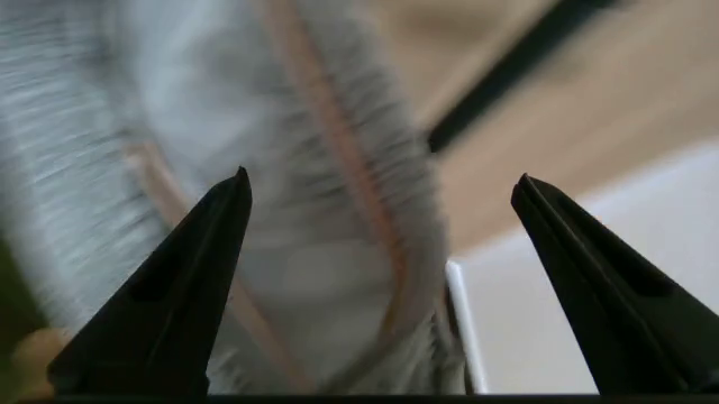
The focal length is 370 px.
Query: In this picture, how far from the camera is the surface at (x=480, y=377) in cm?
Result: Roughly 117.2 cm.
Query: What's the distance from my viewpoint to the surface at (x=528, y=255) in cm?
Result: Roughly 104.2 cm.
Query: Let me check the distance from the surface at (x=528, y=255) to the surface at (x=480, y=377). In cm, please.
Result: Roughly 44.6 cm.
